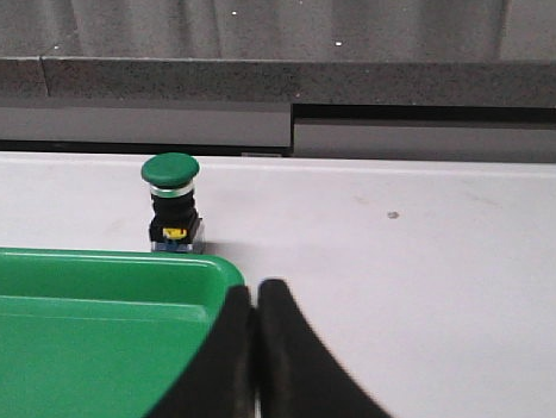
Which is closer to the camera if you compare the point at (382, 293) and the point at (543, 372)? Reply in plain English.
Answer: Should be the point at (543, 372).
Quick one: how much further out is the point at (117, 118) than the point at (107, 409)? Reply in plain English.
Answer: My estimate is 237 mm.
How far does the camera sit from the point at (305, 345)? Reply in plain English.
Answer: Close to 89 mm.
How do the point at (83, 107) and the point at (142, 276) compare, which is closer to the camera? Reply in plain English.
Answer: Pretty sure it's the point at (142, 276).
